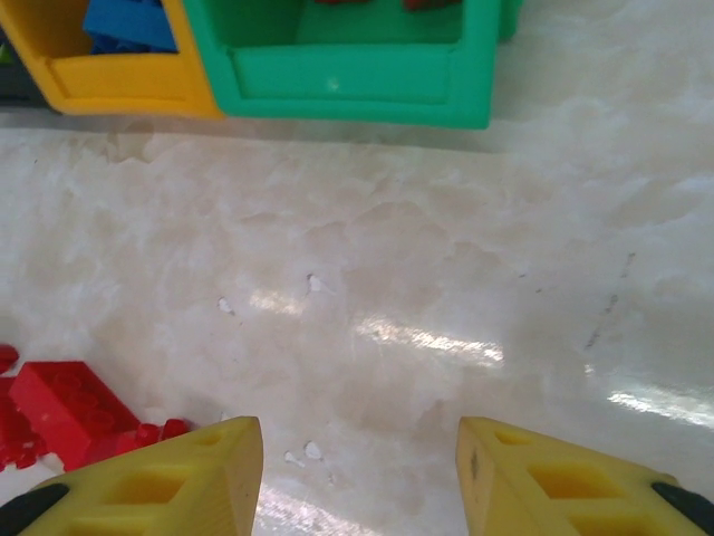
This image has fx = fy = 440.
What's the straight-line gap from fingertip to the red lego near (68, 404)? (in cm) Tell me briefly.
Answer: Around 18.2 centimeters, I'd say.
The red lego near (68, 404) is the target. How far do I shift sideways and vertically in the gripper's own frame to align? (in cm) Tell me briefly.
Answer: It's 13.9 centimeters left and 7.5 centimeters down.
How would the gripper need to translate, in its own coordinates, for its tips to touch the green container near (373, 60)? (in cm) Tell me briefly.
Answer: 0.6 centimeters right, 7.3 centimeters up and 11.0 centimeters forward, gripper frame.
